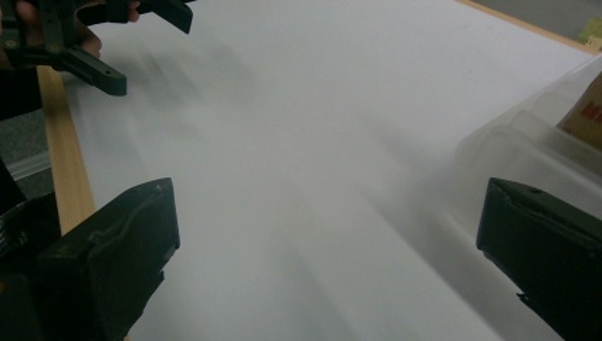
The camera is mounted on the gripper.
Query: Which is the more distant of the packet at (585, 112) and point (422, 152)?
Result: Point (422, 152)
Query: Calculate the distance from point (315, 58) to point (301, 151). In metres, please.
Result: ~0.139 m
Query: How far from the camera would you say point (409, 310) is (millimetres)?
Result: ~182 mm
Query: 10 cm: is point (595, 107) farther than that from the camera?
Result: Yes
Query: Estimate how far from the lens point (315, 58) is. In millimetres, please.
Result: ~348 mm
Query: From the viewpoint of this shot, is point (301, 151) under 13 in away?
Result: Yes
